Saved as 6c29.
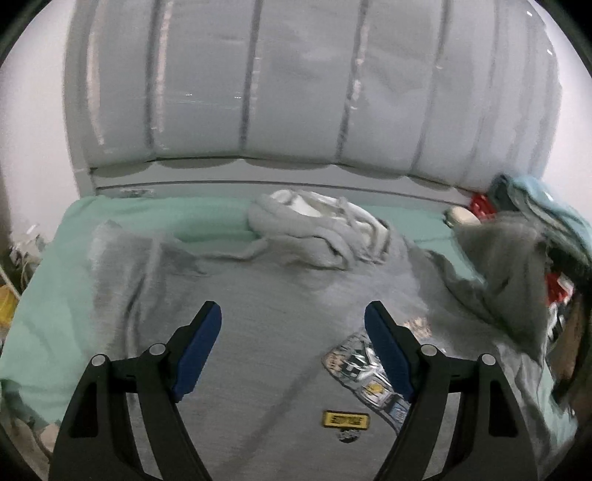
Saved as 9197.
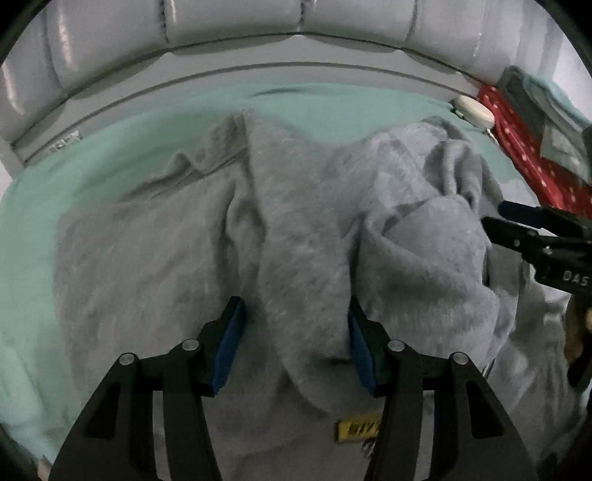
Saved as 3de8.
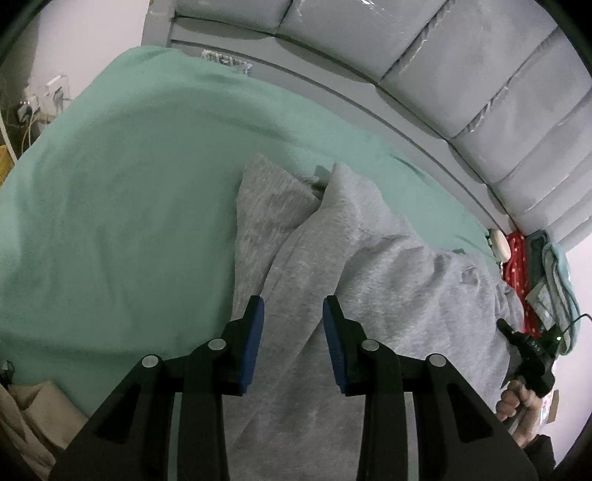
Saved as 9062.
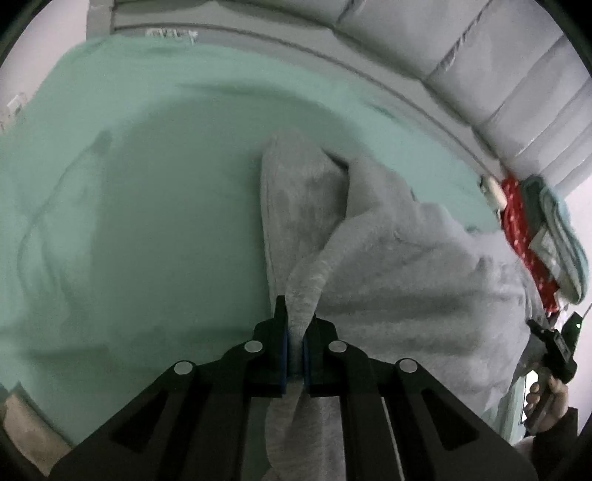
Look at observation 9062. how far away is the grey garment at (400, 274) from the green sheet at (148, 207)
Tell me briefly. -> approx 19.1 centimetres
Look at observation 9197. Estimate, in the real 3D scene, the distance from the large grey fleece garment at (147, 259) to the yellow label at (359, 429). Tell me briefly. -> About 17.2 centimetres apart.
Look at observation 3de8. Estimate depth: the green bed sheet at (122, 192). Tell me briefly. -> Depth: 14.8 centimetres.
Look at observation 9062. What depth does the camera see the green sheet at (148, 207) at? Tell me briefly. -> Somewhere near 13.8 centimetres.
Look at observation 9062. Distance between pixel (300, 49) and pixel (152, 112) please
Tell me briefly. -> Straight line: 24.5 centimetres.
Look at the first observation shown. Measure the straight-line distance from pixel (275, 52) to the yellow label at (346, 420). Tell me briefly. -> They're about 49.2 centimetres apart.
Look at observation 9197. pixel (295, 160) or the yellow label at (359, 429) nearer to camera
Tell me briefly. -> It's the yellow label at (359, 429).
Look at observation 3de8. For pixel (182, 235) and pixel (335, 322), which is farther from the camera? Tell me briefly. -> That would be pixel (182, 235).
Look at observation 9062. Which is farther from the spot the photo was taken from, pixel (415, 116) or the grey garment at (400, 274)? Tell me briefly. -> Farther: pixel (415, 116)
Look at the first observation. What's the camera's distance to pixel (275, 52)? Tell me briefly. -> I'd estimate 26.0 centimetres.
